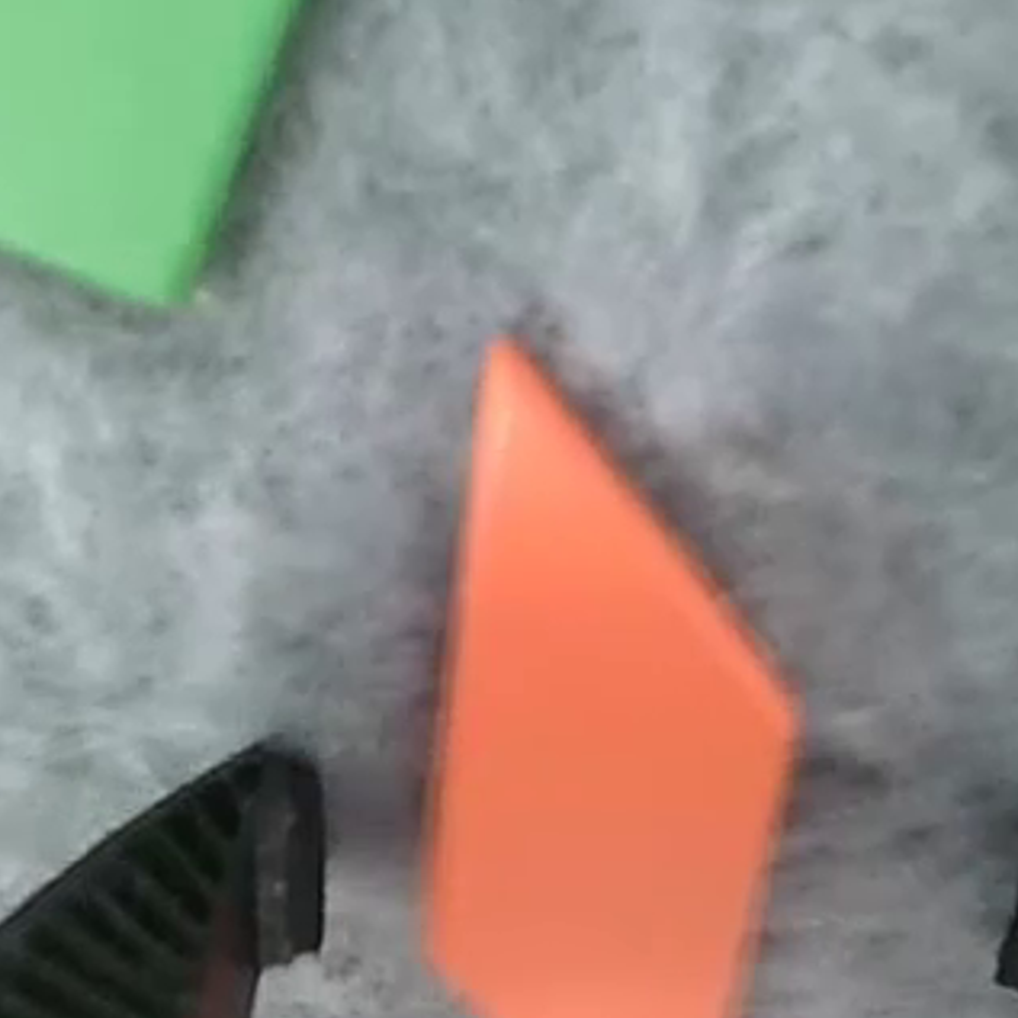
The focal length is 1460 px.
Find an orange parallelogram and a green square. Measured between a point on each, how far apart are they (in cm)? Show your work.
Orange parallelogram: at (614, 714), depth ≈ 12.1 cm
Green square: at (1, 8), depth ≈ 10.2 cm
Difference in the image plane ≈ 6.9 cm
Depth difference = 12.1 - 10.2 = 1.9 cm
Distance = √(difference in the image plane² + depth difference²) = √(6.9² + 1.9²) = 7.2 cm
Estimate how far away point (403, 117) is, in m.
0.110
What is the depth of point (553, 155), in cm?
11.1
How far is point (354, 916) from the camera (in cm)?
14.1
